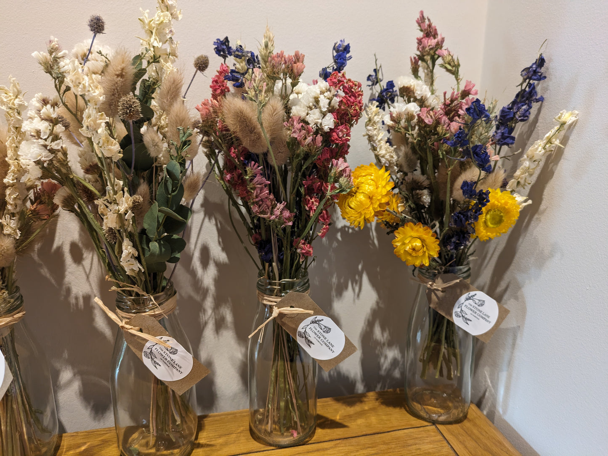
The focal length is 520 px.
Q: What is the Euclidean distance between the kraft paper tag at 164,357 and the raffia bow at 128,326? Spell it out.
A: Forty-seven millimetres
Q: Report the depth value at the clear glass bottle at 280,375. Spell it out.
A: Five hundred sixty-four millimetres
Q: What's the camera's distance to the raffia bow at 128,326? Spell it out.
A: Five hundred three millimetres
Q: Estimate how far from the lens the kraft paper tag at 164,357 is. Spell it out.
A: Five hundred fourteen millimetres
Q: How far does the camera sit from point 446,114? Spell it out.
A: Five hundred fifty-one millimetres
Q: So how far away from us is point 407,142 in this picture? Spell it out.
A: Five hundred seventy-eight millimetres
